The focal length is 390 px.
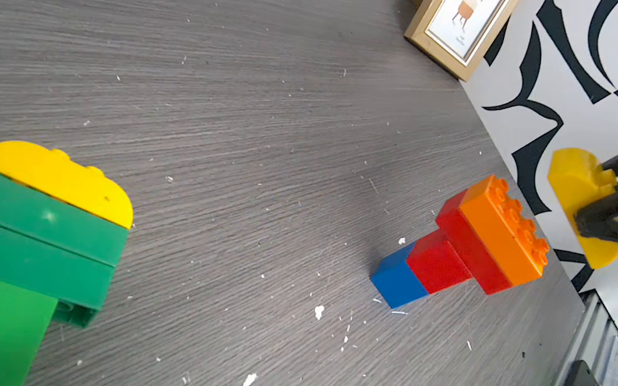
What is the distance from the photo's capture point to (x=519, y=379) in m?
0.399

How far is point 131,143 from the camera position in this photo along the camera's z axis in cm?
23.9

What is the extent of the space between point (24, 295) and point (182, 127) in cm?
15.3

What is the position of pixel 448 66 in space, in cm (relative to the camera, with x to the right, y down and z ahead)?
(22.8, -19.0, 68.0)

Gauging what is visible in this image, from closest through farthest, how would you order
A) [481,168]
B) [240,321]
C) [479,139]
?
[240,321], [481,168], [479,139]

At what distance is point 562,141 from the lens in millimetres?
673

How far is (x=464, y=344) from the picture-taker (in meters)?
0.365

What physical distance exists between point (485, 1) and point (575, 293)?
452 millimetres

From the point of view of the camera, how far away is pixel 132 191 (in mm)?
224

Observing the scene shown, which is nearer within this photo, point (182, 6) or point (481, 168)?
point (182, 6)

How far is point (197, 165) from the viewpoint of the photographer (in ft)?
0.862

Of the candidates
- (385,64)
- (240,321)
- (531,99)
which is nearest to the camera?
(240,321)

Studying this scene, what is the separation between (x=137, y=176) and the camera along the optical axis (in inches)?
9.10

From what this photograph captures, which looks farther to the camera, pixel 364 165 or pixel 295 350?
pixel 364 165

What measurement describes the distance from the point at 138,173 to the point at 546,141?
679 millimetres

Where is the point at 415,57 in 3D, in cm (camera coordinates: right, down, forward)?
(15.6, -18.4, 61.6)

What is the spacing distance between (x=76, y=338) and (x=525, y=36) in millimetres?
764

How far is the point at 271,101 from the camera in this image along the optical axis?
1.139 feet

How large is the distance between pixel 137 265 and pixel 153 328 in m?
0.033

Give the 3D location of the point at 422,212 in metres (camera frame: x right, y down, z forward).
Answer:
(0.122, 0.022, 0.426)

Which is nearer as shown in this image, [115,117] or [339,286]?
[115,117]

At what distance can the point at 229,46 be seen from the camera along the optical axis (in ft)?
1.130

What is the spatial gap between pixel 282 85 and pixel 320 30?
0.128 meters
